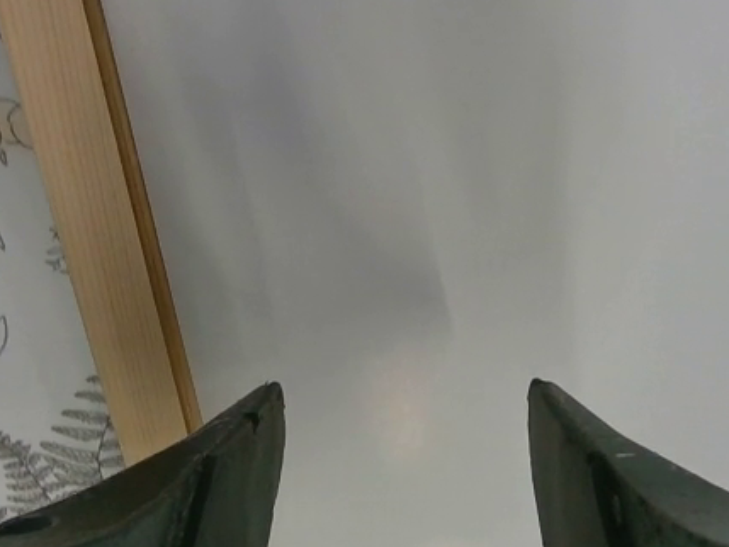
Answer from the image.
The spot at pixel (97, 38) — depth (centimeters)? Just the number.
13.8
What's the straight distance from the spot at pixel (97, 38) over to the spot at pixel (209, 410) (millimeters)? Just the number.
90
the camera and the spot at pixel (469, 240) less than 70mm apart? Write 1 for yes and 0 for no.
0
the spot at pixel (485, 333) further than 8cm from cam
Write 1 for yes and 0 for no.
1
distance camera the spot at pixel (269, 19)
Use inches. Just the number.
6.1
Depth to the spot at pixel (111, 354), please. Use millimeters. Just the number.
147
